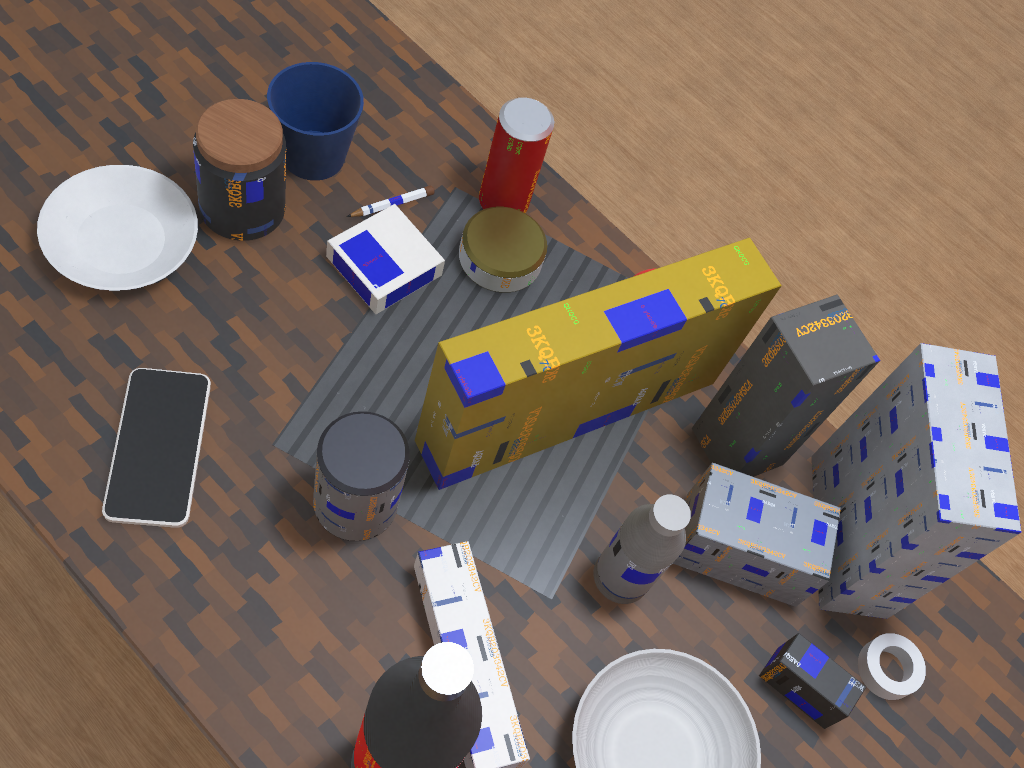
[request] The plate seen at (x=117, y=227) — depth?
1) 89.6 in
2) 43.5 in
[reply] 2) 43.5 in
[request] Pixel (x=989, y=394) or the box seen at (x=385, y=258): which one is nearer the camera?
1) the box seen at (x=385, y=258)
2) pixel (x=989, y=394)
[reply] 2) pixel (x=989, y=394)
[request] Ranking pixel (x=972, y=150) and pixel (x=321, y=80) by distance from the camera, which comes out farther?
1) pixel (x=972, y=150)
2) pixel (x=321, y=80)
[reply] 1) pixel (x=972, y=150)
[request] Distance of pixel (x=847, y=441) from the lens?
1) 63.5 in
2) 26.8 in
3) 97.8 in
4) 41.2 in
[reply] 4) 41.2 in
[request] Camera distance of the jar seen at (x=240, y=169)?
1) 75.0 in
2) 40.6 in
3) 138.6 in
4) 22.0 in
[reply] 2) 40.6 in
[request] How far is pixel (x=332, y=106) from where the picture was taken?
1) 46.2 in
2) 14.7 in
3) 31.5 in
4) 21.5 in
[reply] 1) 46.2 in
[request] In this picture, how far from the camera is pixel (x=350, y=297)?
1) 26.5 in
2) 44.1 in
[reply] 2) 44.1 in
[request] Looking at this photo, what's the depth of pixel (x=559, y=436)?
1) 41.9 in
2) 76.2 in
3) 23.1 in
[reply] 1) 41.9 in
